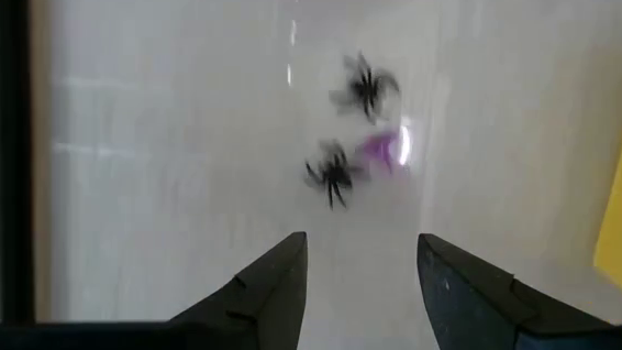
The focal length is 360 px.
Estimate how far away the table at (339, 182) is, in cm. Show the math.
Actual span ≈ 29.3 cm
Edges: (51, 182), (609, 182)
Span in pixels = 609 - 51 = 558 px
Distance from the camera = focal length × actual span / span in pixels = 360 × 29.3 / 558 = 18.9 cm
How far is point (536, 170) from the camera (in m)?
0.190
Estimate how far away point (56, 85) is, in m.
0.170
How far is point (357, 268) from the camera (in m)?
0.190
